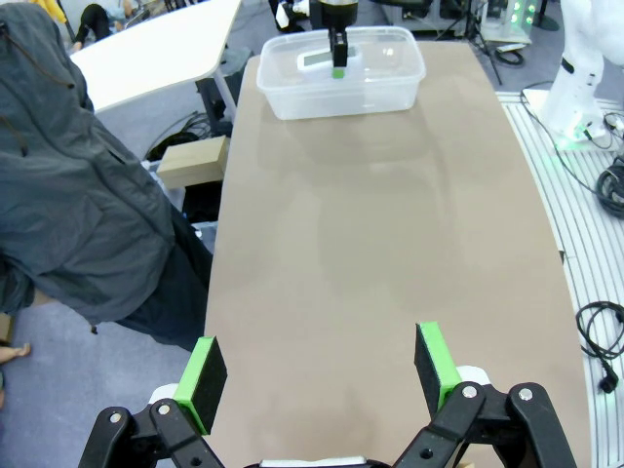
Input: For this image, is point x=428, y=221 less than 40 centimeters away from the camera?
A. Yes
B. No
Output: B.
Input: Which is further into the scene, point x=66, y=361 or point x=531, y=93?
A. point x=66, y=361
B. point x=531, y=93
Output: A.
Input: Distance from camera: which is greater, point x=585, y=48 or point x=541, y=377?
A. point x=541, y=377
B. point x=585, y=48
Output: B.
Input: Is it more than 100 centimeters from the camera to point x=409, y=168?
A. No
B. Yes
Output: A.
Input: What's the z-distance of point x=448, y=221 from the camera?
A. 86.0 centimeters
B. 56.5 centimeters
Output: B.
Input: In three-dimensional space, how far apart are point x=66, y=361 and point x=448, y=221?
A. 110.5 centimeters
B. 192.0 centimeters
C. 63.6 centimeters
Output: B.
